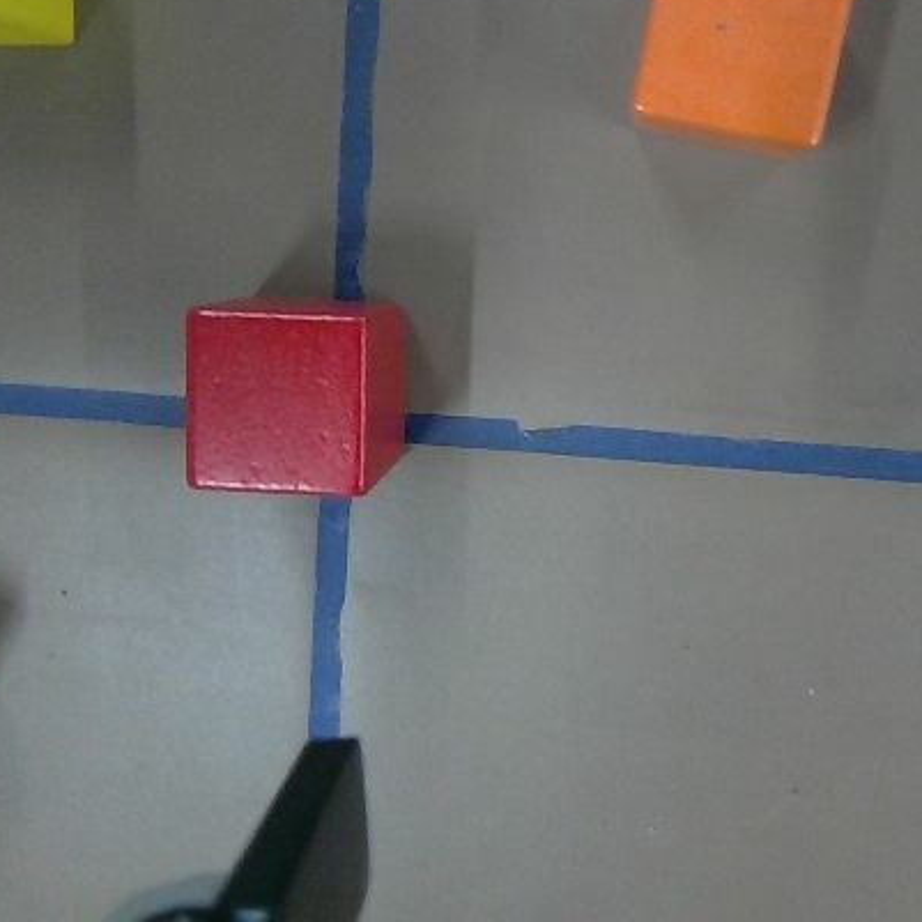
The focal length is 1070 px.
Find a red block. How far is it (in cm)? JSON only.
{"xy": [300, 403], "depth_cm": 28.5}
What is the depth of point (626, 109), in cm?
32.2
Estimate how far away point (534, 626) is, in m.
0.34
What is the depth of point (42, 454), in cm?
33.9
